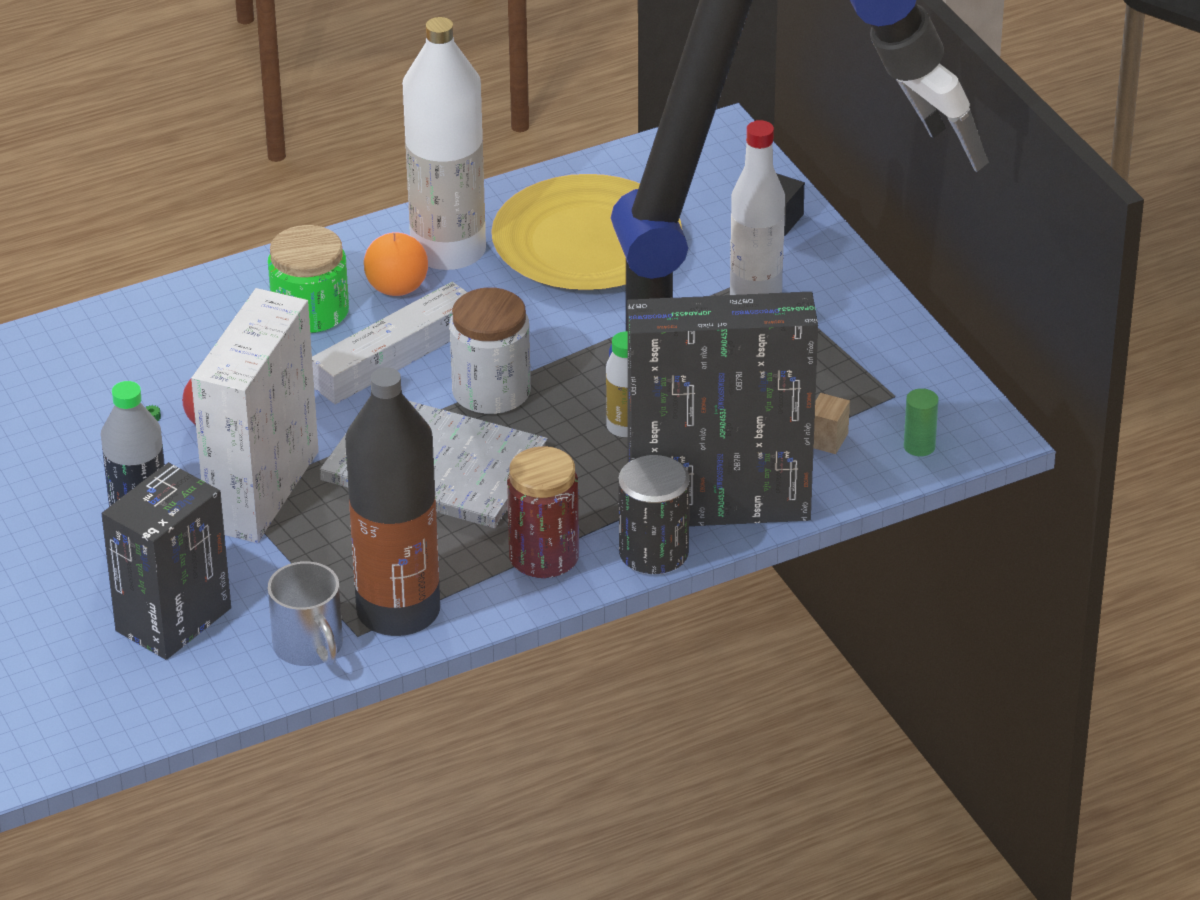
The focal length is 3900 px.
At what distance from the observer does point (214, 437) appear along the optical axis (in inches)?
160.24

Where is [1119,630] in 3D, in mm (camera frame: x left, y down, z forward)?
(-689, 239, 5166)

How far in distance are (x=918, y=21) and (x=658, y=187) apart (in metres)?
0.33

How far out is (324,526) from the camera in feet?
13.67

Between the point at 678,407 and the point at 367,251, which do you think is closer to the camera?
the point at 678,407

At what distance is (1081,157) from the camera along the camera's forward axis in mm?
4123

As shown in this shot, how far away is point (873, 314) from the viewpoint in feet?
14.56

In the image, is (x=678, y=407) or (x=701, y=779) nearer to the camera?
(x=678, y=407)

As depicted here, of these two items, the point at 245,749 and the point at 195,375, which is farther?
the point at 245,749

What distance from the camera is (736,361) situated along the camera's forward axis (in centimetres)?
401.7

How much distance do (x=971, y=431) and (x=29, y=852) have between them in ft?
4.50

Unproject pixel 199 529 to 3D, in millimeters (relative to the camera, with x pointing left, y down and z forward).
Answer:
(407, 81, 3962)

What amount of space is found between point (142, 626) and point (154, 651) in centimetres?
3.1

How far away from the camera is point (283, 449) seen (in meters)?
4.16

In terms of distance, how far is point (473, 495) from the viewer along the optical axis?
417.9 cm

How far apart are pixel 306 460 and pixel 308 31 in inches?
83.85

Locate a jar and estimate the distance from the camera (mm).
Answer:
(311, 272), 4361 mm

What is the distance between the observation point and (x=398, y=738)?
502.1 cm
